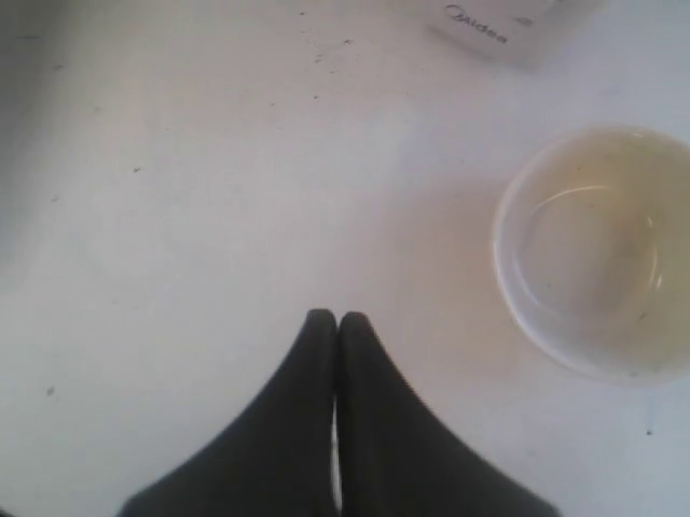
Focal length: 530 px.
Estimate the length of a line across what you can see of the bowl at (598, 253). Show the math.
Real span ≈ 12.5 cm
Edge pixels: (591, 129), (591, 374)
Span in pixels = 374 − 129 = 245 px
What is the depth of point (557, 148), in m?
0.274
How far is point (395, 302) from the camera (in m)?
0.305
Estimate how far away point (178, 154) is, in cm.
32.4
